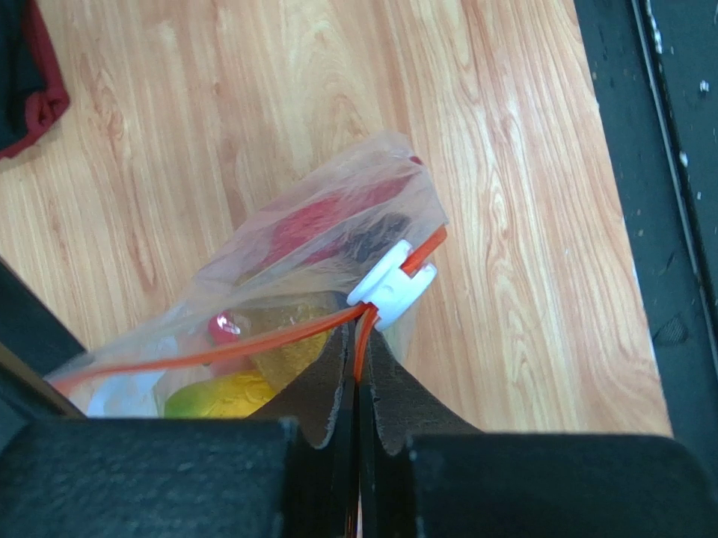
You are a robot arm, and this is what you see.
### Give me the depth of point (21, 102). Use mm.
397 mm

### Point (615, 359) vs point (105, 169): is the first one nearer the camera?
yep

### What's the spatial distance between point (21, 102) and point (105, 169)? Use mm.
84 mm

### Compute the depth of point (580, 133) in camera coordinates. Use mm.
315 mm

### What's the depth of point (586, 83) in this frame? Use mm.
313 mm

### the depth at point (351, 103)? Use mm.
353 mm

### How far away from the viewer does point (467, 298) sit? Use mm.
338 mm

